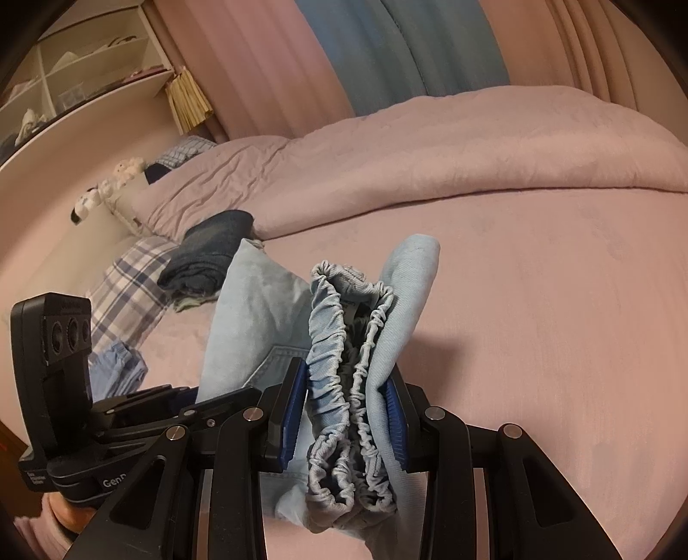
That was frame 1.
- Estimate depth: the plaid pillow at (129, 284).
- ~21.7 inches
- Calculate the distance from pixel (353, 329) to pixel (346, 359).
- ~0.6 inches
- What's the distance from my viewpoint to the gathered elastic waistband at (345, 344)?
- ~4.2 inches
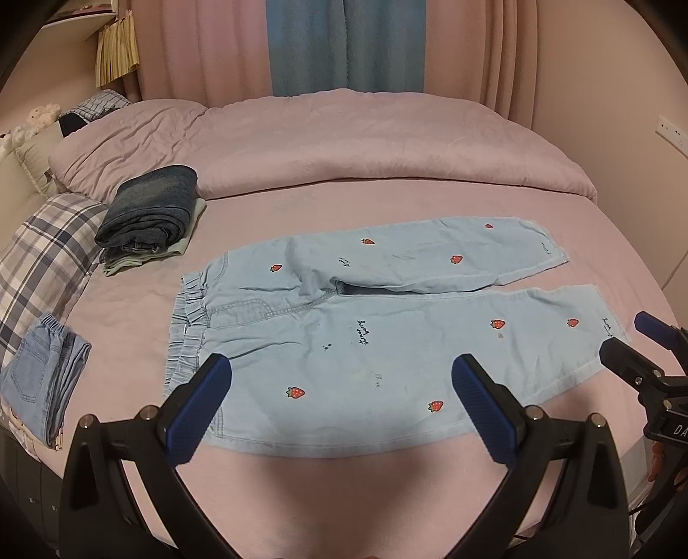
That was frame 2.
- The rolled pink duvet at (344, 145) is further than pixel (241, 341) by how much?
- ~8.9 inches
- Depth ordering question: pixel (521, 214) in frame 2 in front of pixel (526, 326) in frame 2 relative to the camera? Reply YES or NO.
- NO
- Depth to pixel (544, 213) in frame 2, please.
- ~18.7 inches
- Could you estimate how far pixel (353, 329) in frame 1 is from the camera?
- ~4.5 inches
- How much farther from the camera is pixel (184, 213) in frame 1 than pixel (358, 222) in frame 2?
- 11.5 inches
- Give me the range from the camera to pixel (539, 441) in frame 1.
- ~5.1 inches
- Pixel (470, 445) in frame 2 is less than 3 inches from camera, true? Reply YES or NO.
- NO
